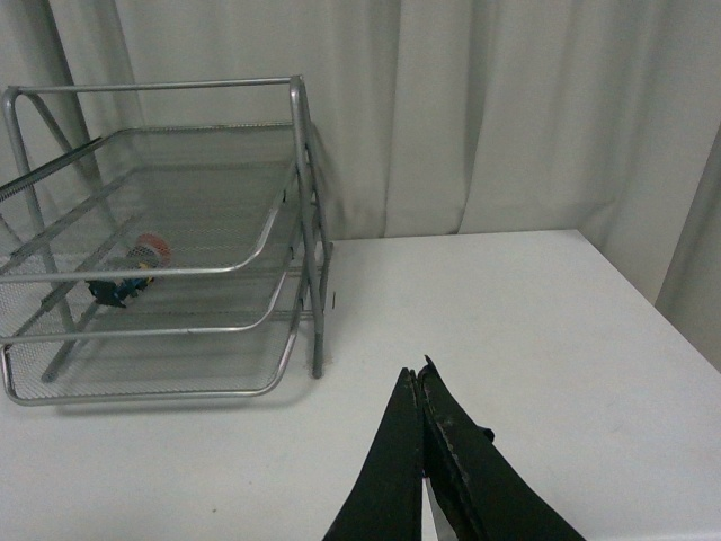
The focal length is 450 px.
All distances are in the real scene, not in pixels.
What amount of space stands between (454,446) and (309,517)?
0.310m

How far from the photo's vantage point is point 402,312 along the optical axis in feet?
1.802

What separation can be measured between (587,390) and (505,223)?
33.0 cm

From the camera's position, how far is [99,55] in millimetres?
528

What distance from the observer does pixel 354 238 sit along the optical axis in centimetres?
71.1

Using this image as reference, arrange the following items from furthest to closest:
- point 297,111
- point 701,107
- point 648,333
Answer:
point 701,107 > point 648,333 > point 297,111

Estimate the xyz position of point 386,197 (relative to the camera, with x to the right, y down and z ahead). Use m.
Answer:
(0.038, -0.116, 0.668)

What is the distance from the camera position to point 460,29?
539 millimetres

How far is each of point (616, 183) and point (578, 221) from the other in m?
0.077

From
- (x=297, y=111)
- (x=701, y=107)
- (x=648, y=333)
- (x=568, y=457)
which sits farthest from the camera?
(x=701, y=107)

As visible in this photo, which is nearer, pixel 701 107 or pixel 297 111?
pixel 297 111

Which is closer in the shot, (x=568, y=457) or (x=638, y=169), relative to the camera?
(x=568, y=457)

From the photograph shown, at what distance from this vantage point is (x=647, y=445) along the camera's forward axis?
0.378 metres

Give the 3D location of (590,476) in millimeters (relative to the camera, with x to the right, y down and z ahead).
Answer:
(185, 161, 358)

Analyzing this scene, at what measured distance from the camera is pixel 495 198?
2.205 feet

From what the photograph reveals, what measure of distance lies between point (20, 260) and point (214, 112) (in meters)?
0.304

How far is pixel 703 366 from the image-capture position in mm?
454

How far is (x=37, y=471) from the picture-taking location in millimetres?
376

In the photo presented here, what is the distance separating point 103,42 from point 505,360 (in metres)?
0.586

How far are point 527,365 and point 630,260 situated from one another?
0.319 metres

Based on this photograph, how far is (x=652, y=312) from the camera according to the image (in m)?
0.531

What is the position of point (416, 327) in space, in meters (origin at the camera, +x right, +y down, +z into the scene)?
(0.064, 0.060, 0.526)
